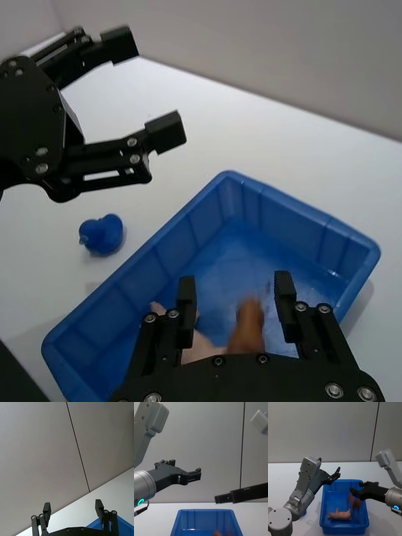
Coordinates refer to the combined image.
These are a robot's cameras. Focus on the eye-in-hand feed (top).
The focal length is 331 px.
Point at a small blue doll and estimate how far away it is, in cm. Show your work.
Position in the image: (102, 235)
Endpoints: (79, 243), (124, 230)
Apparent span = sqrt((124 - 79)^2 + (243 - 230)^2) = 47 px
True span: about 5.2 cm
Depth = focal length * true span / apparent span = 331 * 5.2 / 47 = 36.6 cm
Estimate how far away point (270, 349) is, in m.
0.306
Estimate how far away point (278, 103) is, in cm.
56.3
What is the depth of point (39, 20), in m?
0.793
